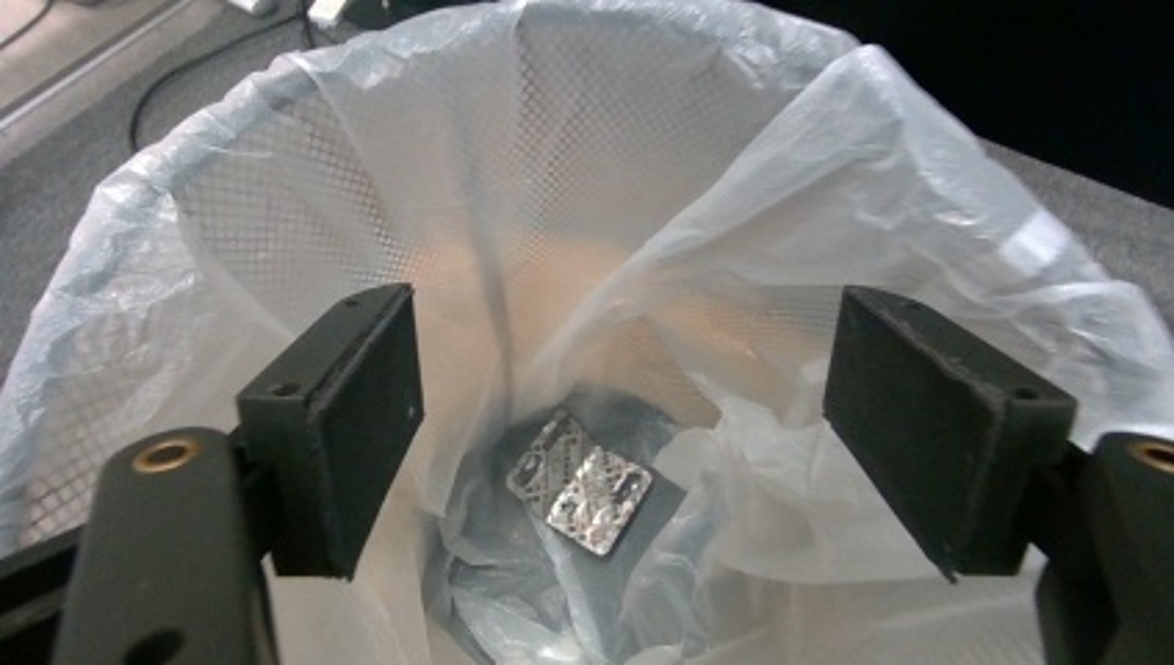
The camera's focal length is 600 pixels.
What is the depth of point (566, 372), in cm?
33.7
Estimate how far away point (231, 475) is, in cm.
6.7
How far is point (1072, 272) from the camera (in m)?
0.13
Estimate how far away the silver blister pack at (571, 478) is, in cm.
35.2
